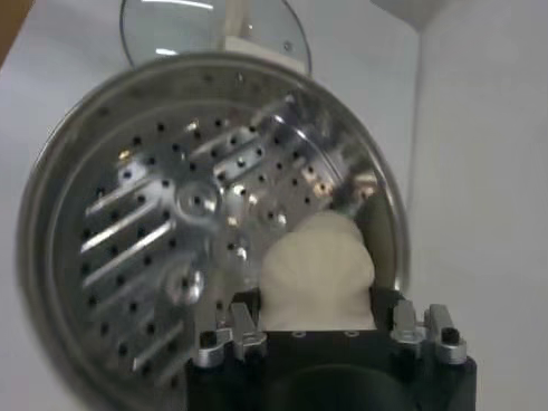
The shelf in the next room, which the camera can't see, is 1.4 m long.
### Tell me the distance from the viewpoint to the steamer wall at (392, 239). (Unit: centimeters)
Roughly 32.3 cm.

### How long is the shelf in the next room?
The shelf in the next room is 1.4 m long.

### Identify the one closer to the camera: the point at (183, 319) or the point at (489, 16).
The nearer one is the point at (183, 319).

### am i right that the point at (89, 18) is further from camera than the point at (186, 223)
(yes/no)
Yes.

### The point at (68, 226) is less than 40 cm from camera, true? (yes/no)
Yes.

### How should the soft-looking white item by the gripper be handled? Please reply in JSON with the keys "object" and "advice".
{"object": "soft-looking white item", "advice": "Grip it gently and evenly so it doesn't get squashed, and keep it level while moving it."}

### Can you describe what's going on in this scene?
A black gripper with metal fittings is at the bottom of the view, with a pale, rounded item by its jaws. Beyond it is a round, shiny metal pan with a perforated bottom, resting on a white surface. A clear lid with a metal rim lies partly in view behind the pan.

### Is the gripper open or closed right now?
Open, around the white item.

